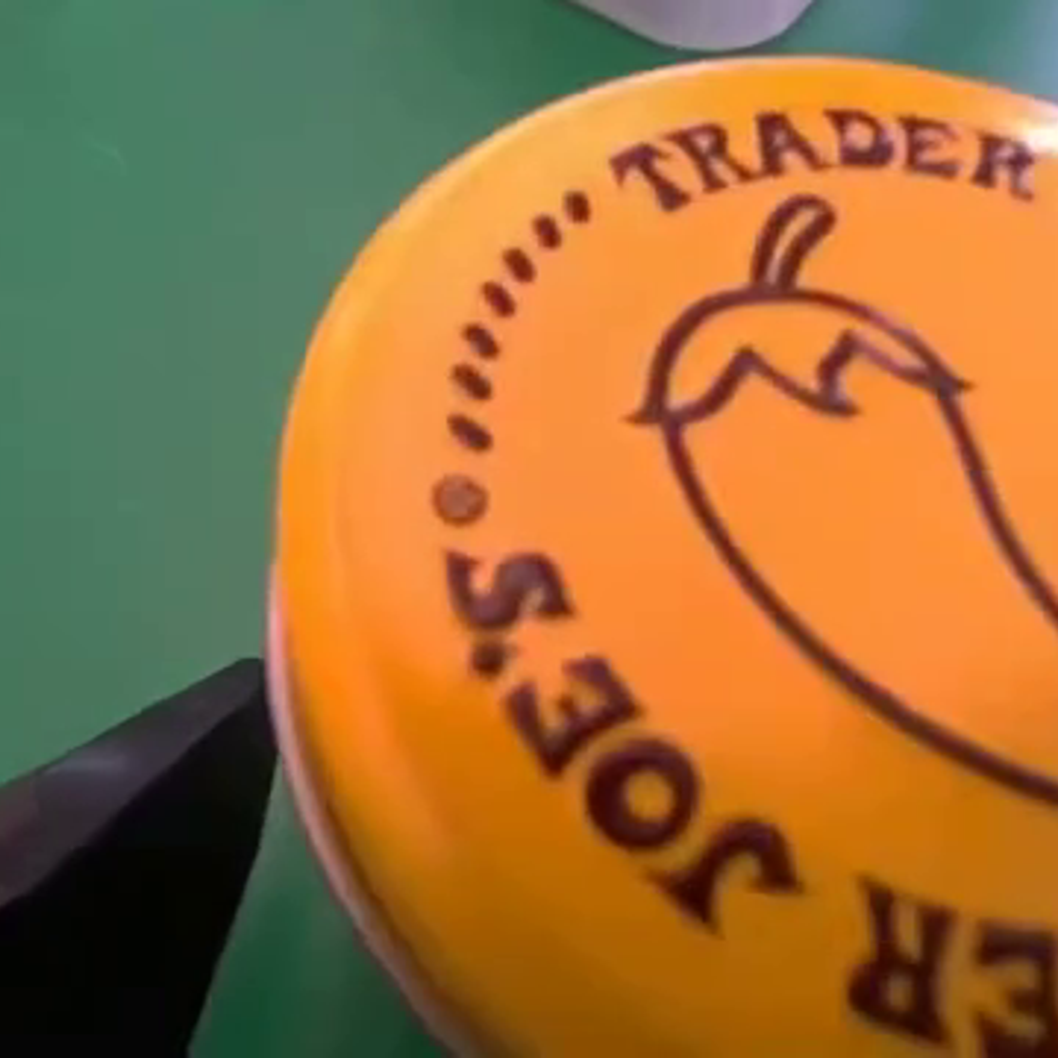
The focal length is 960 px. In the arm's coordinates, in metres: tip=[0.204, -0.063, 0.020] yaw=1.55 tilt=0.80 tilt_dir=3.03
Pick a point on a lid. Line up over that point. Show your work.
Lid: pixel (830, 530)
Spot straight below the gripper: (543, 704)
Error right in the picture ≈ 0.010 m
Error up in the picture ≈ -0.003 m
Picture right, in the arm's axes = (cos(yaw), sin(yaw)) = (cos(1.55), sin(1.55)) = (0.021, 1.000)
Picture up, in the arm's axes = (-sin(yaw), cos(yaw)) = (-1.000, 0.021)
Move = error right × picture right + error up × picture up = 0.010 × (0.021, 1.000) + (-0.003) × (-1.000, 0.021) = (0.003, 0.010) m
New position = tip + move = (0.204, -0.063) + (0.003, 0.010) = (0.207, -0.053) m
Distance to move = √(0.003² + 0.010²) = 0.010 m
Lined up before moving (within 0.02 m)? 0.010 < 0.02, so yes
